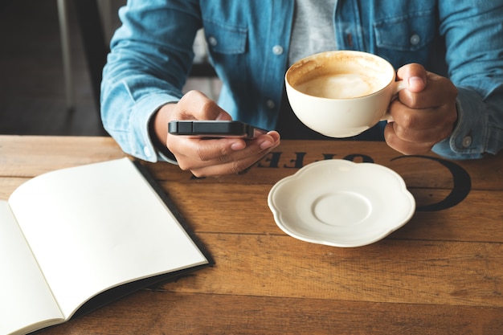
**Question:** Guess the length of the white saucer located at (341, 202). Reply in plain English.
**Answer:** At its longest, the white saucer located at (341, 202) measures roughly 0.160 m.

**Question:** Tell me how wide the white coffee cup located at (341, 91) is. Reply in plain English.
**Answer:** To fit around the white coffee cup located at (341, 91), the fingers should spread 0.090 m.

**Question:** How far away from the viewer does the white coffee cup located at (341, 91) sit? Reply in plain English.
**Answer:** The photo places the white coffee cup located at (341, 91) at a depth of 0.895 m.

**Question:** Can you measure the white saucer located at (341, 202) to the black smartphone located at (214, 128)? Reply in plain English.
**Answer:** The Euclidean distance from the white saucer located at (341, 202) to the black smartphone located at (214, 128) measures 0.177 m.

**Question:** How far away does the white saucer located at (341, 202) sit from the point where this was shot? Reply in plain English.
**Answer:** The depth of the white saucer located at (341, 202) is 0.937 m.

